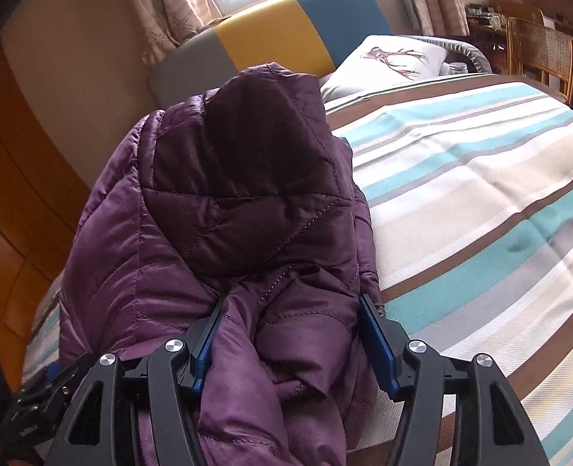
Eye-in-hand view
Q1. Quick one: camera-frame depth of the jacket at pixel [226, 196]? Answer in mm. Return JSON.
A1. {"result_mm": 118}

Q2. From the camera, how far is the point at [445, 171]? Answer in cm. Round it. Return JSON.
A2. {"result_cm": 17}

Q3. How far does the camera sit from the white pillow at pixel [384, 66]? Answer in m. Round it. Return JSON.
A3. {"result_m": 0.53}

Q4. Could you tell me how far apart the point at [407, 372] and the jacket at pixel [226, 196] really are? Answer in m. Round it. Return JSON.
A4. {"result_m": 0.11}

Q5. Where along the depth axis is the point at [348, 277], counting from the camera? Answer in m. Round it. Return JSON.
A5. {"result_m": 0.11}

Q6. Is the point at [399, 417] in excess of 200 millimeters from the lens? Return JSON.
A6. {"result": false}

